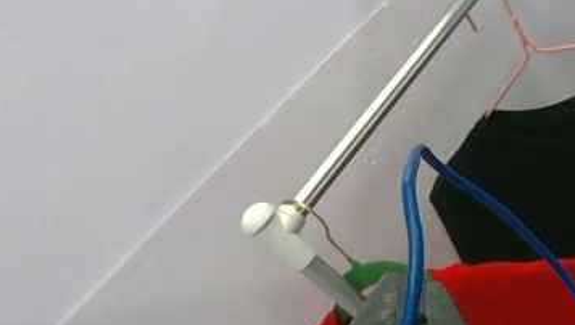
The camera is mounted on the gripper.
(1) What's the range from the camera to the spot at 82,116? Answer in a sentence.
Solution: The z-distance from the camera to the spot at 82,116 is 0.733 meters.
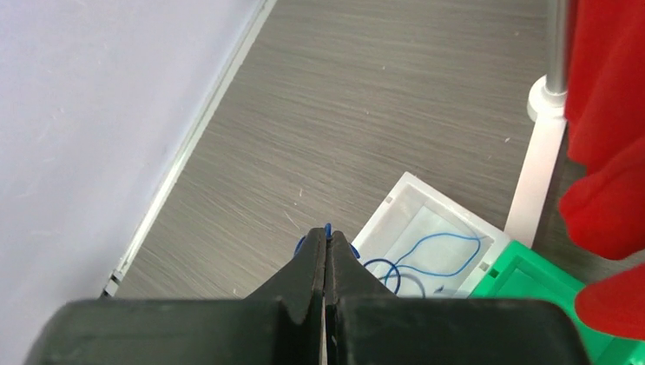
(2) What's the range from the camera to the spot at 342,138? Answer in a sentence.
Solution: The z-distance from the camera to the spot at 342,138 is 0.531 meters.
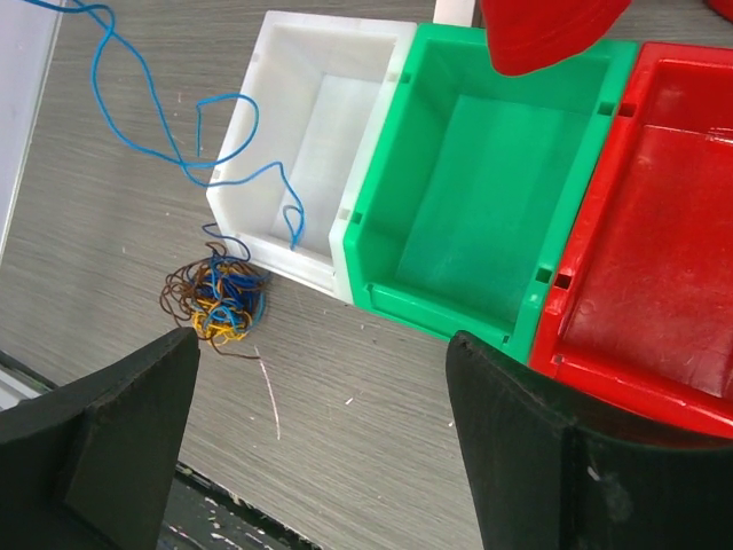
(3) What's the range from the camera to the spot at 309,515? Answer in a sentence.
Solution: The z-distance from the camera to the spot at 309,515 is 0.382 meters.
